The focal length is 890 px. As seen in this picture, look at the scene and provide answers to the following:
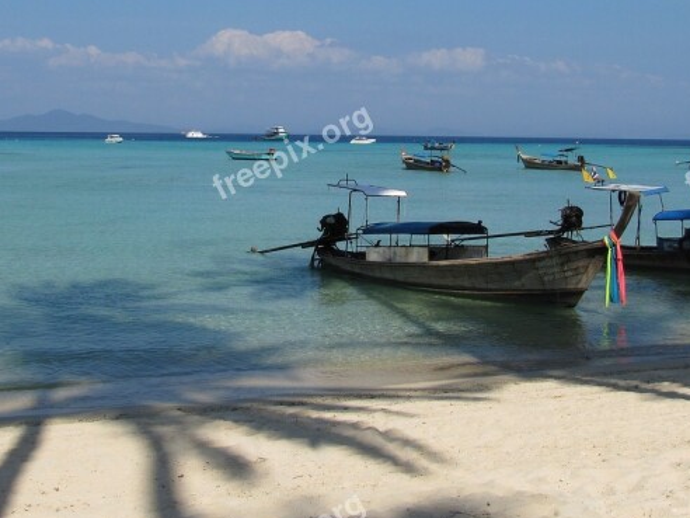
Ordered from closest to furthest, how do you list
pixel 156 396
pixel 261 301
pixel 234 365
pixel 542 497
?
pixel 542 497, pixel 156 396, pixel 234 365, pixel 261 301

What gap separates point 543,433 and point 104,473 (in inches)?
164

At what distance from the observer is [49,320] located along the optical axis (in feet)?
57.2

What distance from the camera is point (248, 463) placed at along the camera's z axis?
8.25 m

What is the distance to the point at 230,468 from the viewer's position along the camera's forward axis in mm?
8142

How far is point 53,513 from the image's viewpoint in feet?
23.1

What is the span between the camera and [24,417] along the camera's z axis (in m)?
11.0

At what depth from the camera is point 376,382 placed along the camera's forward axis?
42.7 feet

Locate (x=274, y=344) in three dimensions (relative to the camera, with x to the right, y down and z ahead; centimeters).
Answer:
(-124, 149, 1568)

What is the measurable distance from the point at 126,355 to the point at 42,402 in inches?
108

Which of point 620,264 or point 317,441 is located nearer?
point 317,441

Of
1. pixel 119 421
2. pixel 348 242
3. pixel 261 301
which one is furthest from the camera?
pixel 348 242

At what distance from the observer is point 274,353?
1509cm

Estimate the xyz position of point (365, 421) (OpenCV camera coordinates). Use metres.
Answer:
(0.22, 1.75, 9.76)

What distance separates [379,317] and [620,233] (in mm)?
5003

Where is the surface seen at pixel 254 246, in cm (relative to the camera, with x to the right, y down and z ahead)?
(-291, -41, 2863)

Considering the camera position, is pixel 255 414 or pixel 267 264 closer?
pixel 255 414

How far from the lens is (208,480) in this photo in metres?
7.79

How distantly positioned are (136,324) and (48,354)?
2467 mm

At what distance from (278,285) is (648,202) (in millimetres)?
28168

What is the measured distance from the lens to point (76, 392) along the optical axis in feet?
40.7

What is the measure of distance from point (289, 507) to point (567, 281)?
11.9m

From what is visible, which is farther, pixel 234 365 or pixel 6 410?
pixel 234 365
